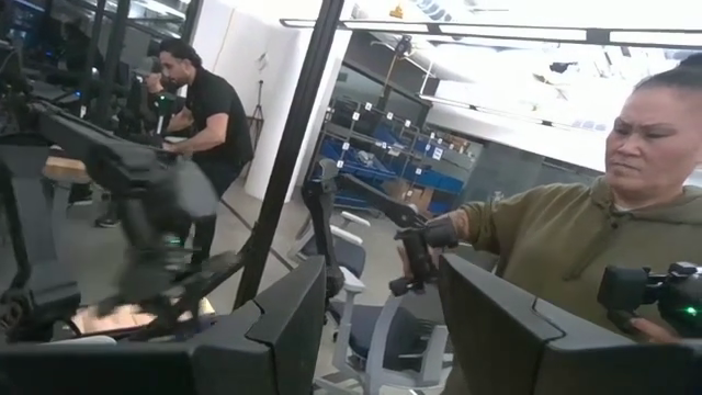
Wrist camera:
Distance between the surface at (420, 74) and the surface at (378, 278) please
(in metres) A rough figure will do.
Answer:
About 3.4 metres.
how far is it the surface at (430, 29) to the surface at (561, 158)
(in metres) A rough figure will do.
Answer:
About 2.7 metres.
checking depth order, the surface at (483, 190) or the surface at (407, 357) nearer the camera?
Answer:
The surface at (407, 357).
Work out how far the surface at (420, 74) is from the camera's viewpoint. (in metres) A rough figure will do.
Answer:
About 5.5 metres.
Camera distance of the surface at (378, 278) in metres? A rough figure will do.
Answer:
About 3.6 metres.
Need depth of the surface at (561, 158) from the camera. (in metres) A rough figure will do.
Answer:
About 4.6 metres.
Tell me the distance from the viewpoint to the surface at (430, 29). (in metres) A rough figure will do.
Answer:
About 3.0 metres.
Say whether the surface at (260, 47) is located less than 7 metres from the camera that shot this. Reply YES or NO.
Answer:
YES.
